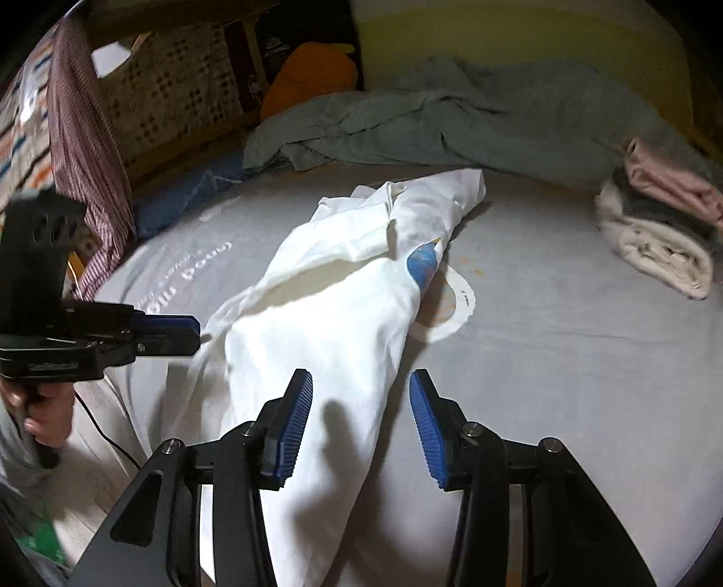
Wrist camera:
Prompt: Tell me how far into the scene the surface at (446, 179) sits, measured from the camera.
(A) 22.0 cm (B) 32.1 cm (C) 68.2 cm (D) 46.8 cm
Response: (B) 32.1 cm

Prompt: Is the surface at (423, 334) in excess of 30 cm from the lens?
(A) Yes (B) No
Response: (B) No

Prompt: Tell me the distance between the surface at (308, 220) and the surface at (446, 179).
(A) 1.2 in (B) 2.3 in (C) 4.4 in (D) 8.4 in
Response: (D) 8.4 in

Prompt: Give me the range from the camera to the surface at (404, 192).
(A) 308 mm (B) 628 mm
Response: (A) 308 mm

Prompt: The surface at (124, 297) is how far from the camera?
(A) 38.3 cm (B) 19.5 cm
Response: (A) 38.3 cm

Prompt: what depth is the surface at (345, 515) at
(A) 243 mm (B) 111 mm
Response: (B) 111 mm

